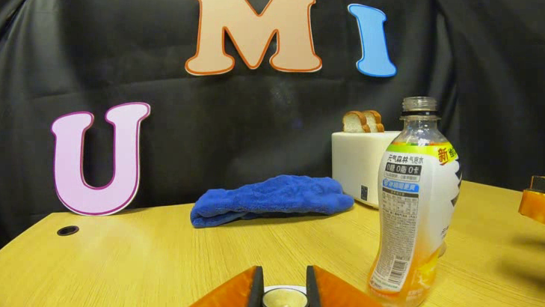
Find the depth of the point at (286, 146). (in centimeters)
71.0
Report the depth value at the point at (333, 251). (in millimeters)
302
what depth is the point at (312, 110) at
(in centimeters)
71.3
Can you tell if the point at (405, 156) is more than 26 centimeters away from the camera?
no
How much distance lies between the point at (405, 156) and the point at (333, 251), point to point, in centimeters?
21.7
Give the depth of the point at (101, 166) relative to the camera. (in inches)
21.8
